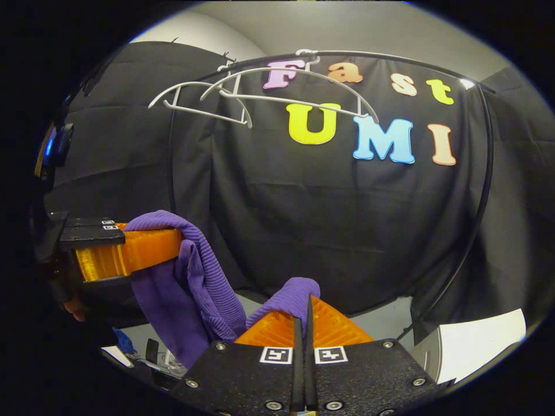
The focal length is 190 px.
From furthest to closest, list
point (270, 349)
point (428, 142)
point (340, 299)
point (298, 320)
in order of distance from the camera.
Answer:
point (340, 299)
point (428, 142)
point (298, 320)
point (270, 349)

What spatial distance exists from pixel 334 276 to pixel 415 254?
1.837ft

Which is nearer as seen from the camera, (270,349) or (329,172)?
(270,349)

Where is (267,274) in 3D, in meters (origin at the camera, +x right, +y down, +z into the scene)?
(-0.083, 0.529, 1.238)

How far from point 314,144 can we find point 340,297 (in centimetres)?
116.7

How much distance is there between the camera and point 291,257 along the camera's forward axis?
1141mm

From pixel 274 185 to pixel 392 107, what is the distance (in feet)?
2.956

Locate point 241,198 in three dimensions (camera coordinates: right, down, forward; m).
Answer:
(-0.229, -0.069, 1.173)

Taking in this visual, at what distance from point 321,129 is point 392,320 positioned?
1495 mm

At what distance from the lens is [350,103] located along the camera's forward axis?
85.4cm

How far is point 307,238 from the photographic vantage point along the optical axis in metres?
1.073

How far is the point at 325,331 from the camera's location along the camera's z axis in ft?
0.278

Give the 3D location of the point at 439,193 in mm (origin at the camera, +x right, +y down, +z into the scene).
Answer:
(916, -106, 755)

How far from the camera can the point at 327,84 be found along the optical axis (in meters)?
0.868

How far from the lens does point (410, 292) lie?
0.957 meters

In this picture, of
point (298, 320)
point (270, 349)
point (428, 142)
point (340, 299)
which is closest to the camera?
point (270, 349)

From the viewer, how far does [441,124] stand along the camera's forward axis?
2.171 feet

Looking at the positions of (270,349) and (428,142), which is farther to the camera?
(428,142)

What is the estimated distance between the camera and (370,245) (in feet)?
3.161

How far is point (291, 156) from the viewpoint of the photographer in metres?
1.011

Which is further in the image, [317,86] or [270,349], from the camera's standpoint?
[317,86]

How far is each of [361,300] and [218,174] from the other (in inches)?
56.10

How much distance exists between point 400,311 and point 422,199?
928 mm
